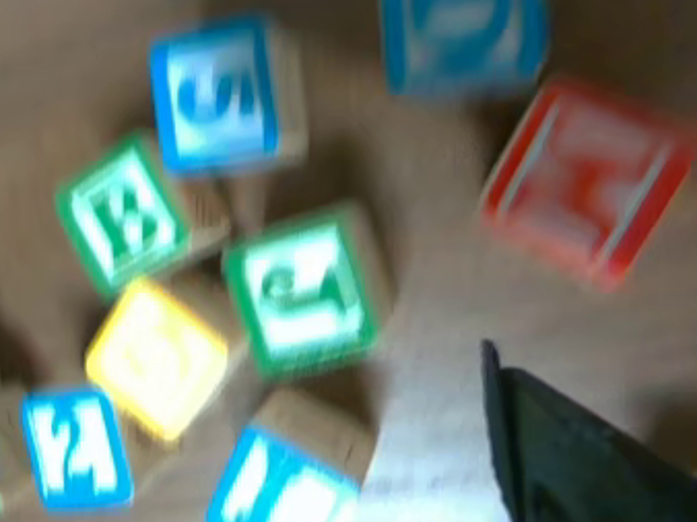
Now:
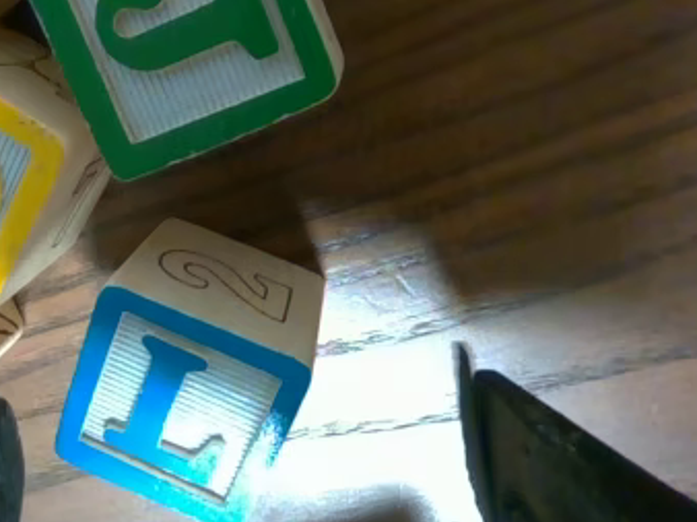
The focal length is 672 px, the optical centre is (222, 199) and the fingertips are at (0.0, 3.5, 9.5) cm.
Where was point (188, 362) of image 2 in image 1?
[288, 479]
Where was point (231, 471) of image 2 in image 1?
out of view
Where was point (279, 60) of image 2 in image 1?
[352, 315]
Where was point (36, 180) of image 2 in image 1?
[210, 368]
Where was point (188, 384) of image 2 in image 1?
[286, 493]
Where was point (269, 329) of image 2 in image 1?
[337, 463]
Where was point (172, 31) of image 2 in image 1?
[298, 294]
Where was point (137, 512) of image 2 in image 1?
out of view
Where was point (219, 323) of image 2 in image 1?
[308, 456]
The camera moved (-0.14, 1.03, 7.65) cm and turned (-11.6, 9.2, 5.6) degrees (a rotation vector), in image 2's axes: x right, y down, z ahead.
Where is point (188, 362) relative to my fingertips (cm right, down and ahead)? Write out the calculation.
Same point in image 1: (288, 479)
Lens distortion: small, but the shift is too small to rely on once the turn is undone
Depth ≈ 8.8 cm
Right of the camera = (x - centre x) * depth / focal length = (188 - 222) * 8.8 / 672 = -0.4 cm
Down from the camera = (y - centre y) * depth / focal length = (362 - 199) * 8.8 / 672 = 2.1 cm
From the fingertips = (right, down, depth) - fingertips = (-0.4, 2.1, 8.8) - (0.0, 3.5, 9.5) = (-0.4, -1.4, -0.7) cm
Between the fingers? maybe
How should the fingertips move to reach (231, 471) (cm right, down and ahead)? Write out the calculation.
Same point in image 1: out of view, so can't triangulate
Depth ≈ 9.2 cm
Right of the camera = (x - centre x) * depth / focal length = (231 - 222) * 9.2 / 672 = 0.1 cm
Down from the camera = (y - centre y) * depth / focal length = (471 - 199) * 9.2 / 672 = 3.7 cm
From the fingertips = (right, down, depth) - fingertips = (0.1, 3.7, 9.2) - (0.0, 3.5, 9.5) = (0.1, 0.2, -0.3) cm
Between the fingers? yes
